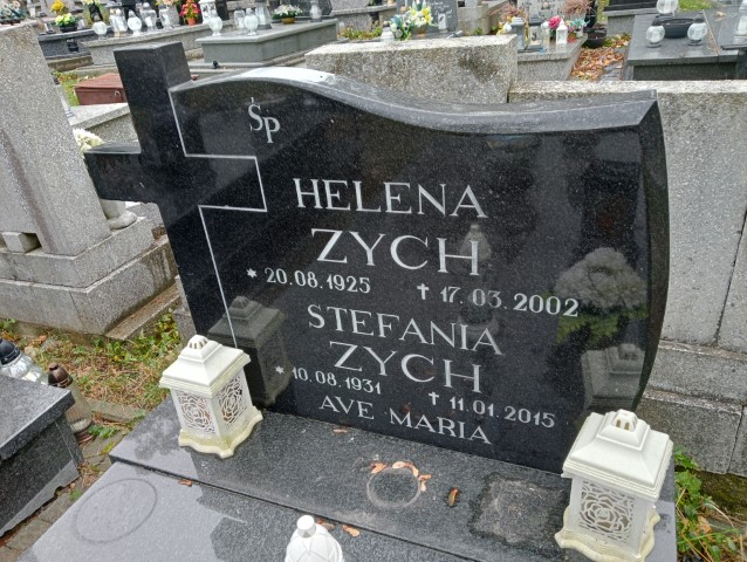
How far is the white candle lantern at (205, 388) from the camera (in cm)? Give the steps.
Opposite edges: (204, 336), (204, 453)
Physical span ≈ 20.9 cm
Span in pixels = 453 - 336 = 117 px
Focal length ≈ 600 px
Distance = focal length · physical span / span in pixels = 600 · 20.9 / 117 = 107.2 cm
